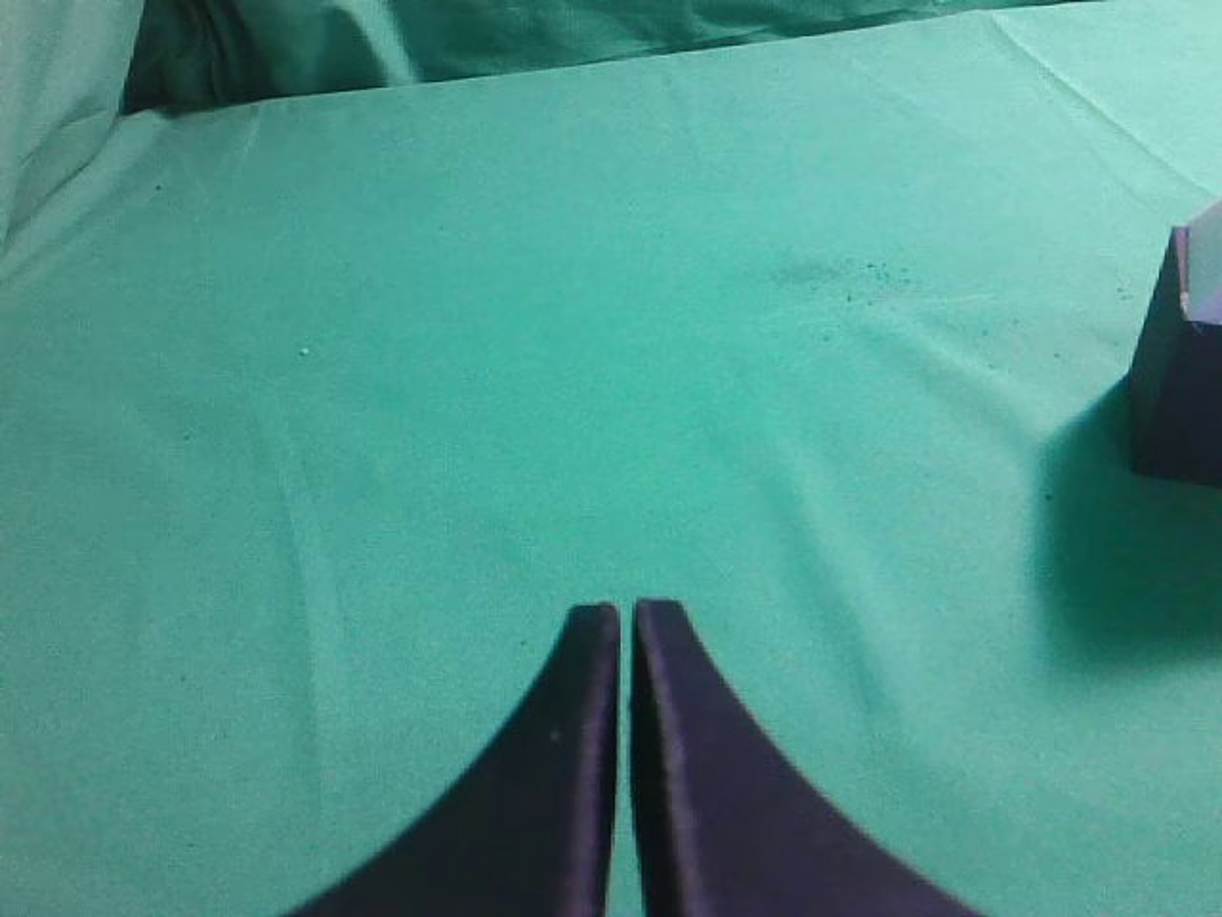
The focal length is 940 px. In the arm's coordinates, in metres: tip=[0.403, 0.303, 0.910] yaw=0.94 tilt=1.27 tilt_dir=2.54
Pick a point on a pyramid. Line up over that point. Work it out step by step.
Pyramid: at (1203, 268)
Spot straight below the gripper: below the image
Offset right in the image: about 0.179 m
Offset up in the image: about 0.193 m
Image right, in the arm's axes = (cos(yaw), sin(yaw)) = (cos(0.94), sin(0.94)) = (0.590, 0.808)
Image up, in the arm's axes = (-sin(yaw), cos(yaw)) = (-0.808, 0.590)
Move = offset right * image right + offset up * image up = 0.179 * (0.590, 0.808) + 0.193 * (-0.808, 0.590) = (-0.050, 0.259) m
Goal = tip + move = (0.403, 0.303) + (-0.050, 0.259) = (0.353, 0.562) m
Length of the move = sqrt((-0.050)^2 + 0.259^2) = 0.264 m
Lined up before the move (within 0.02 m)? 0.264 >= 0.02, so no
